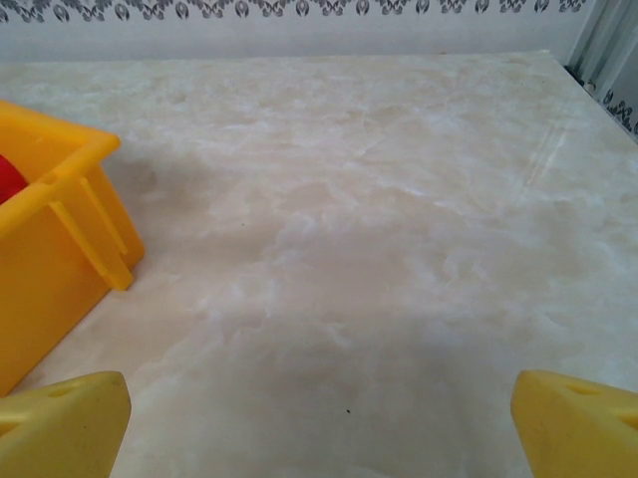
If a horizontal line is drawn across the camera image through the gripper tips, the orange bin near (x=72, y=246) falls above it.
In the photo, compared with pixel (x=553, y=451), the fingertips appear higher.
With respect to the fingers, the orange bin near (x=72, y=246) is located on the left.
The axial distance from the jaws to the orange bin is 0.090m.
